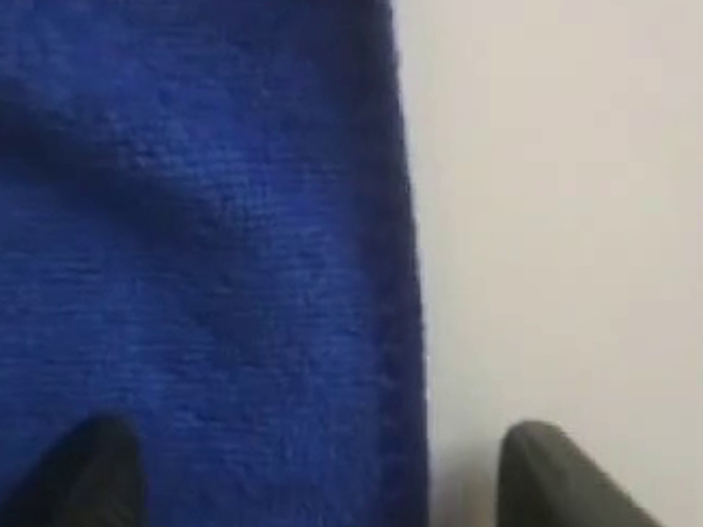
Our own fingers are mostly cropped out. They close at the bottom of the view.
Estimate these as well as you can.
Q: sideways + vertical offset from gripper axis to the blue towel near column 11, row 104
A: 0.034 meters to the left; 0.045 meters up
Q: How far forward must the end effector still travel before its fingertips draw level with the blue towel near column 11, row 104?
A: 0.010 meters
